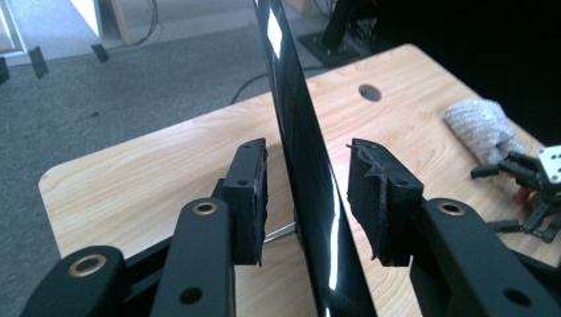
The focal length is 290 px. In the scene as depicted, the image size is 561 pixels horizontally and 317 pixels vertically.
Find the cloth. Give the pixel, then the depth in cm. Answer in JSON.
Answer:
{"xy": [479, 124], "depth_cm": 49.7}

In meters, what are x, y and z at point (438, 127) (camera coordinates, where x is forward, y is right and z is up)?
(0.551, 0.305, 0.060)

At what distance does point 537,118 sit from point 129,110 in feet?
4.66

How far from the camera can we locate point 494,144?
47.9 centimetres

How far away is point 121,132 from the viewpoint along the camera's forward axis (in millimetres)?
1153

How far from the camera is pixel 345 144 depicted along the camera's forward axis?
18.84 inches

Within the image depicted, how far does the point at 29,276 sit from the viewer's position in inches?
32.37

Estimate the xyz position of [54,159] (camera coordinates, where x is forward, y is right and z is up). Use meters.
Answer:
(1.038, -0.822, -0.002)

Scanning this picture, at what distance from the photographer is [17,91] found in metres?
1.17

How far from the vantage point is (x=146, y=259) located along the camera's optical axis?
6.7cm

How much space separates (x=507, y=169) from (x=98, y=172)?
60.1 centimetres

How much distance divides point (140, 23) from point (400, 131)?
1.58m

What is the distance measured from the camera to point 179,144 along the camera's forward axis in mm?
416

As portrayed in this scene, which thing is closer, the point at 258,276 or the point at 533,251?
the point at 258,276

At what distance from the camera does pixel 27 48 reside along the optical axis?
4.246 ft

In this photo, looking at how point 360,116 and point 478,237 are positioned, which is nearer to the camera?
point 478,237

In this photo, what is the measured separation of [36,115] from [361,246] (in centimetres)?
133.4

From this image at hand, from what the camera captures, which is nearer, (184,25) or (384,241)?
(384,241)
